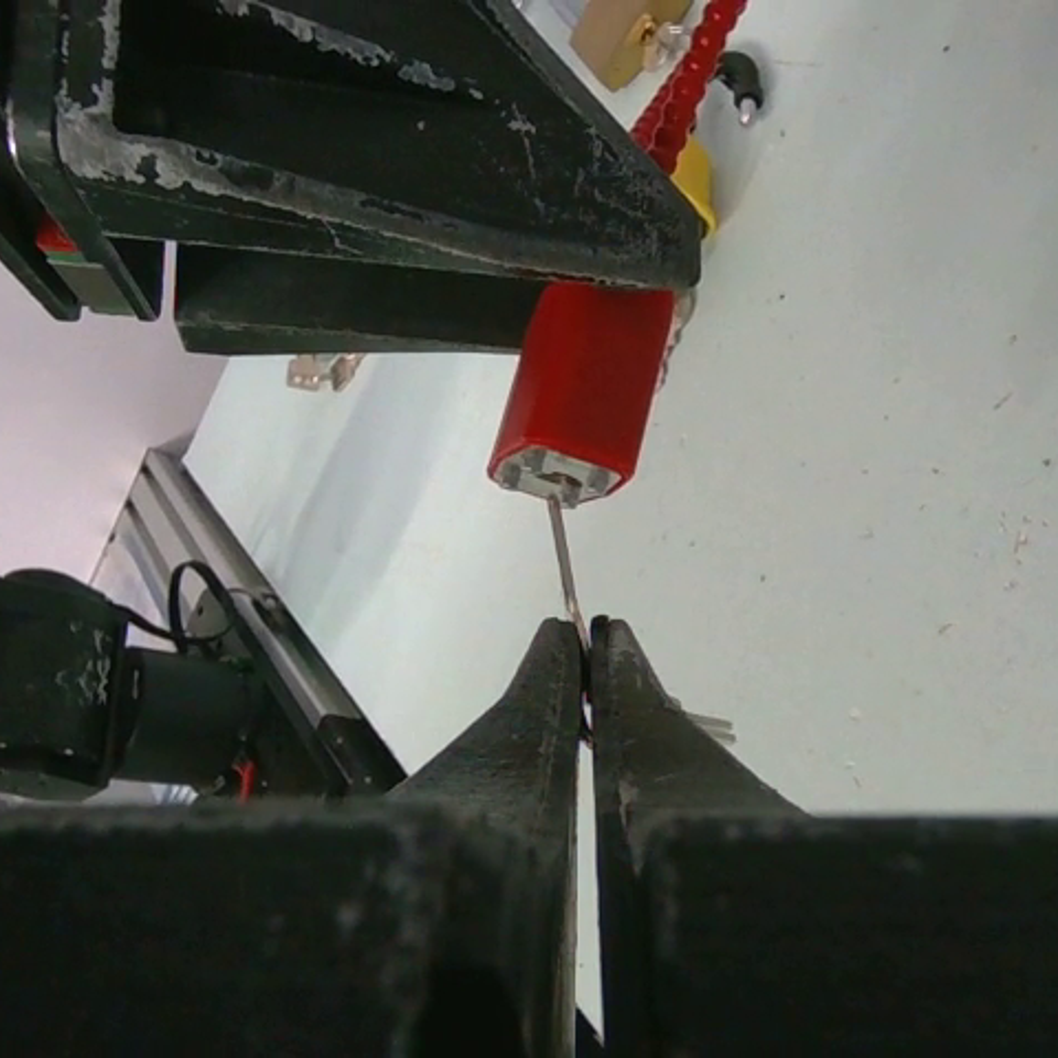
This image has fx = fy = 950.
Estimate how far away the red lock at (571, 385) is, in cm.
14.7
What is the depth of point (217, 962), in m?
0.03
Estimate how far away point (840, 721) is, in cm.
25.9
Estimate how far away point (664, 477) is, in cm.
33.0
